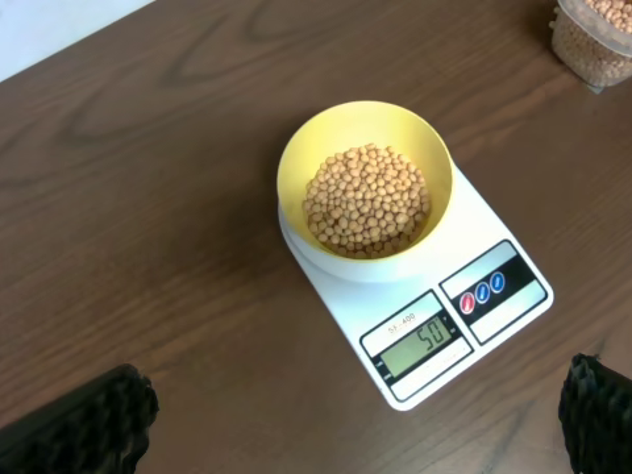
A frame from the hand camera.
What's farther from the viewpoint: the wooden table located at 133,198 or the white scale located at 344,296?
the wooden table
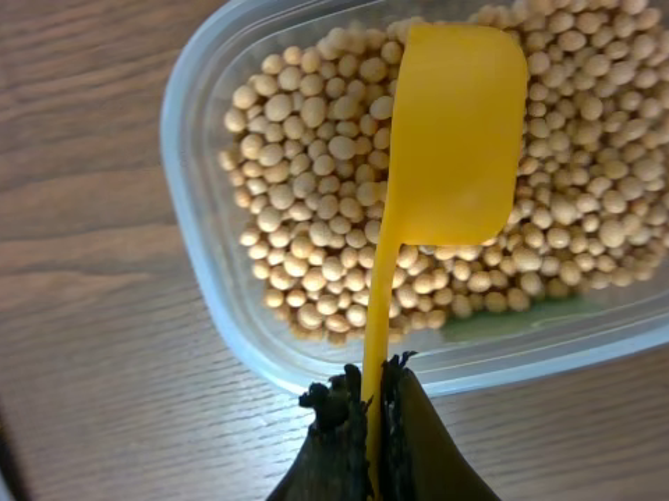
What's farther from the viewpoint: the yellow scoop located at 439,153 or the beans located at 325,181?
the beans
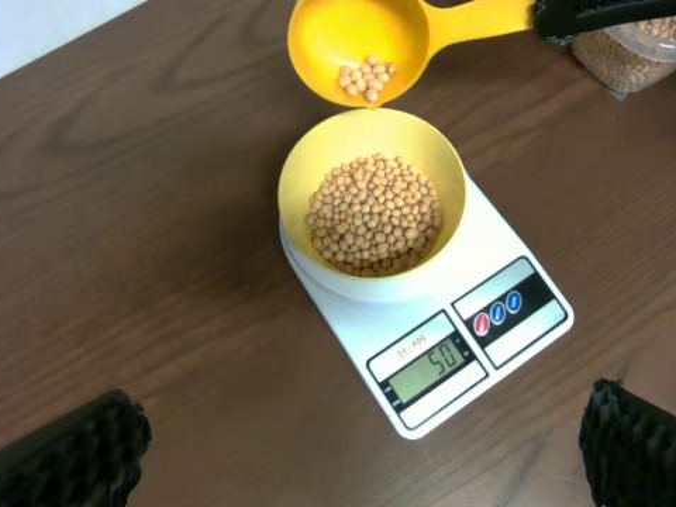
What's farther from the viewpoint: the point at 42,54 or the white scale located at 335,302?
the point at 42,54
